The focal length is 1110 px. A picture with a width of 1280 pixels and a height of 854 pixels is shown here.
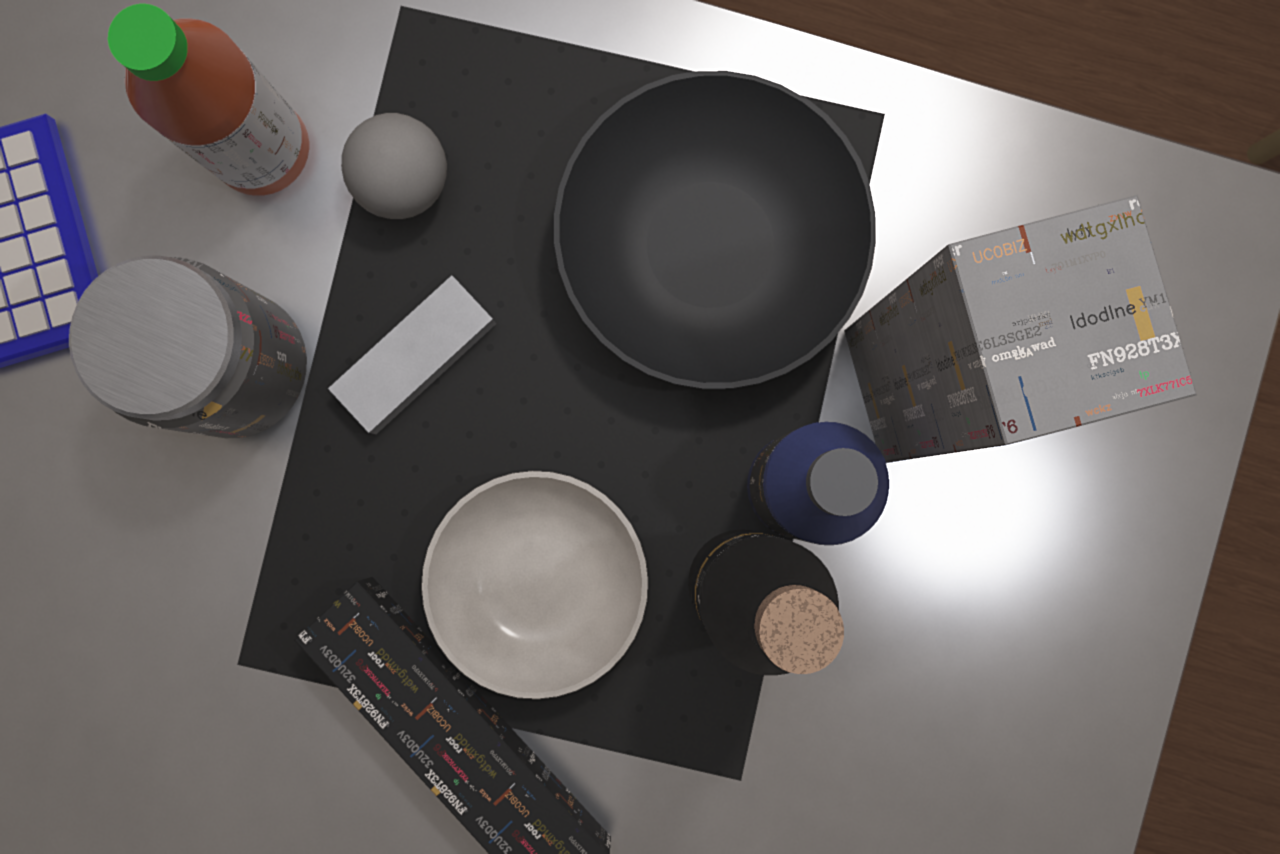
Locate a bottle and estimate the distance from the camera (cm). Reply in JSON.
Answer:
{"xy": [820, 484], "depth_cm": 49.3}

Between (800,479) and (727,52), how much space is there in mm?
276

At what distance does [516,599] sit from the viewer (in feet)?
2.03

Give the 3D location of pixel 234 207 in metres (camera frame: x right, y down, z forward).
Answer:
(-0.233, -0.126, 0.639)

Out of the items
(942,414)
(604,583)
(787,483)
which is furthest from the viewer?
(604,583)

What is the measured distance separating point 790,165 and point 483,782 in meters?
0.38

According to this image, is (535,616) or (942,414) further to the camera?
(535,616)

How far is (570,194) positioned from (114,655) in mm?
361

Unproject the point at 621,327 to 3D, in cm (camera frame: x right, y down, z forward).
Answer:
(-1.0, -5.5, 61.0)

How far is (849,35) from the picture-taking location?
147.4 centimetres

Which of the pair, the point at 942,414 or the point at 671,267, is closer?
the point at 942,414

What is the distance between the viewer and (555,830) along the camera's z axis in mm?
580

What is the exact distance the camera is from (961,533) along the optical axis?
627 mm

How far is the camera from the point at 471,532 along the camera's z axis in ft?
2.01

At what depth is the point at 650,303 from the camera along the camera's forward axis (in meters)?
0.63

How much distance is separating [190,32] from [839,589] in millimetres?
435

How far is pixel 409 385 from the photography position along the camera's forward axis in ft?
2.02

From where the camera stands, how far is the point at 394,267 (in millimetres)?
636
